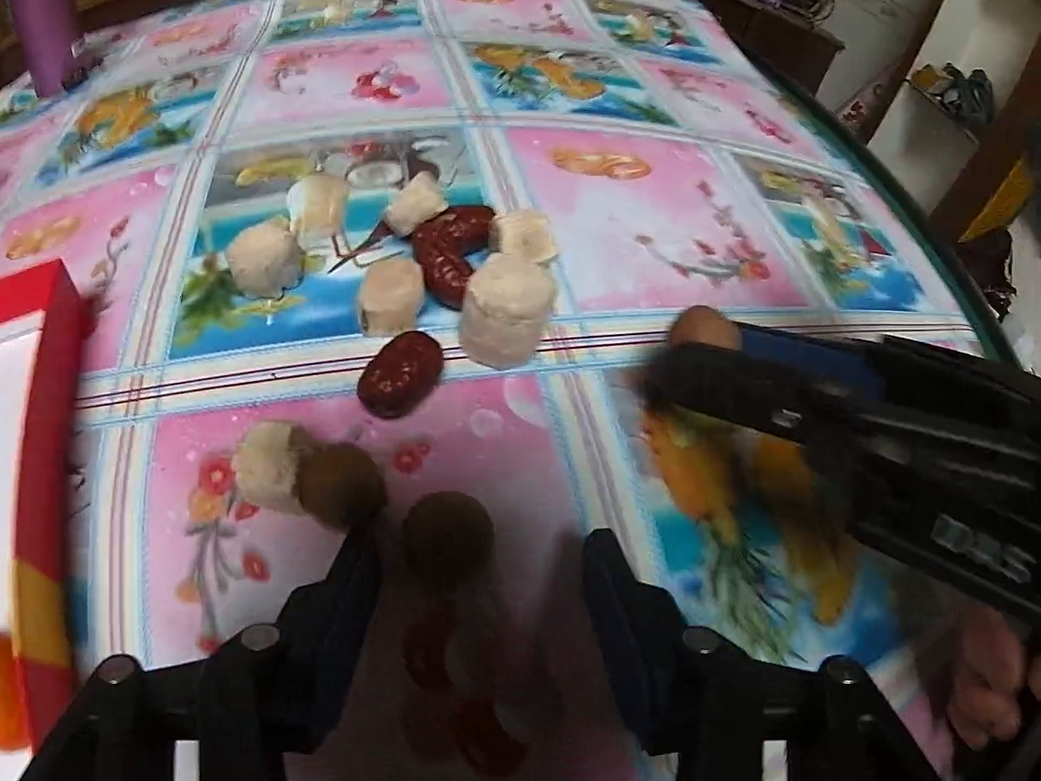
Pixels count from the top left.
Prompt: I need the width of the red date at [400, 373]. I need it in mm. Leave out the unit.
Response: 18

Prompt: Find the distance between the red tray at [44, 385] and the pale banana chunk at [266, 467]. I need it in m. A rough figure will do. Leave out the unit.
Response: 0.08

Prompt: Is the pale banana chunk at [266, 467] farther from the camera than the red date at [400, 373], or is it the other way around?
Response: red date

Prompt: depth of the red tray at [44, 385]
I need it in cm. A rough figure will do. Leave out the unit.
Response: 11

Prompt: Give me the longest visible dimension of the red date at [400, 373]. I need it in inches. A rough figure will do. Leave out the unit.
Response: 1

